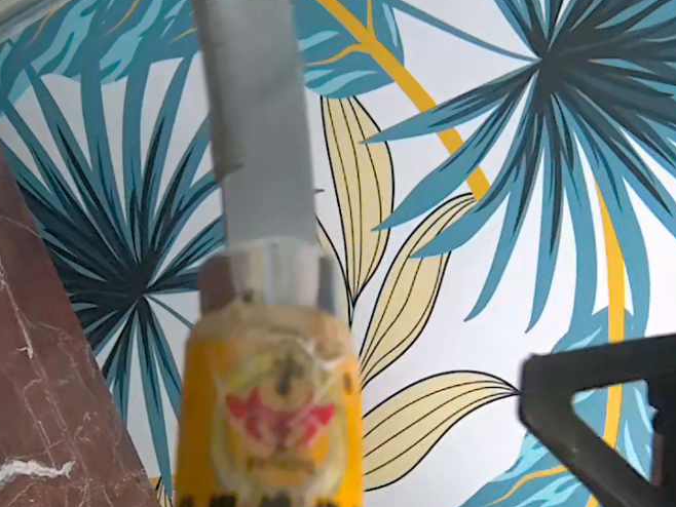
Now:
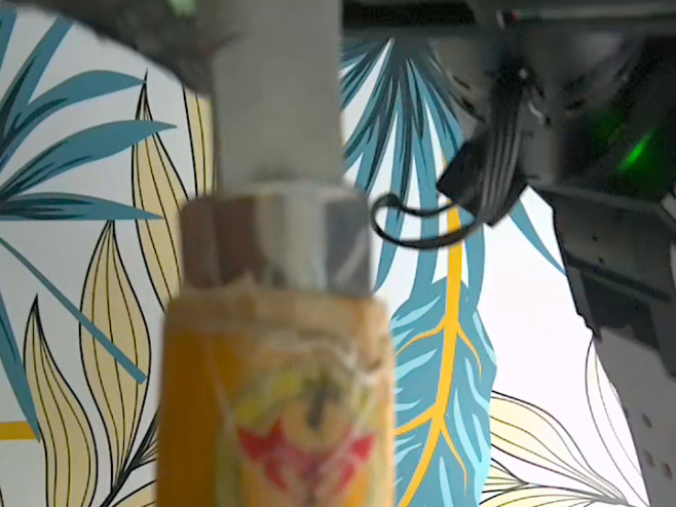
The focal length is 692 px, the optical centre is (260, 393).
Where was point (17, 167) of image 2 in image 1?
[183, 245]
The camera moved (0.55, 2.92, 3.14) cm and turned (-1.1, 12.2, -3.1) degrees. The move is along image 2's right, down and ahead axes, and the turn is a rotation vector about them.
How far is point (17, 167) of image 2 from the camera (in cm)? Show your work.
Match in image 1: (183, 245)
Lens distortion: small, but non-square pixels can throw off triangulation
Depth ~ 59.0 cm
